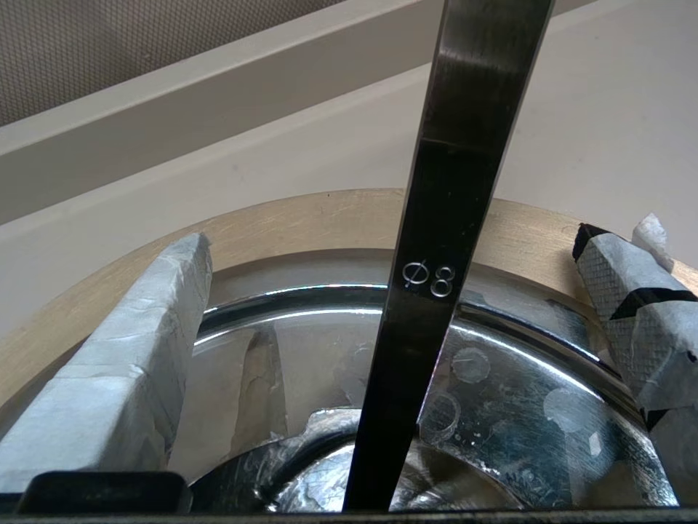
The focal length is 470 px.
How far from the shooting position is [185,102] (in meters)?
0.17

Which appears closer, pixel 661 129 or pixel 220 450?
pixel 220 450

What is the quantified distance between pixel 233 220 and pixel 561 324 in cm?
10.5

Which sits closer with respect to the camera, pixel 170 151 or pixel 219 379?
pixel 219 379

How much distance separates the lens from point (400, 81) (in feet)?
0.61

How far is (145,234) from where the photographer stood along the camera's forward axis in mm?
169

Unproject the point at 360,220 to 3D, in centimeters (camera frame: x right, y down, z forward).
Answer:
(0.4, -1.4, 15.2)

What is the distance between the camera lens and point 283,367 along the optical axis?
5.33 inches

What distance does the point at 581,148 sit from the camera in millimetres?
164

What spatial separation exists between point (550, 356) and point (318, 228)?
3.08 inches

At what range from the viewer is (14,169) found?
16.4cm

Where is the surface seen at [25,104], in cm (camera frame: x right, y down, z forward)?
(-12.7, -6.2, 18.6)

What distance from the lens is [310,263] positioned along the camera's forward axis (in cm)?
14.6

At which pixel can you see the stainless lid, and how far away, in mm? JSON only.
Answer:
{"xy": [528, 407], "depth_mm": 119}

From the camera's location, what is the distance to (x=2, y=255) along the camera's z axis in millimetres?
171

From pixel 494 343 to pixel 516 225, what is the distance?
37 mm

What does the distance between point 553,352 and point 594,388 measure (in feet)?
0.04

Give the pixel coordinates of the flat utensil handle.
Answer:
(448, 219)

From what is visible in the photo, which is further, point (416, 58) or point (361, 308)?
point (416, 58)
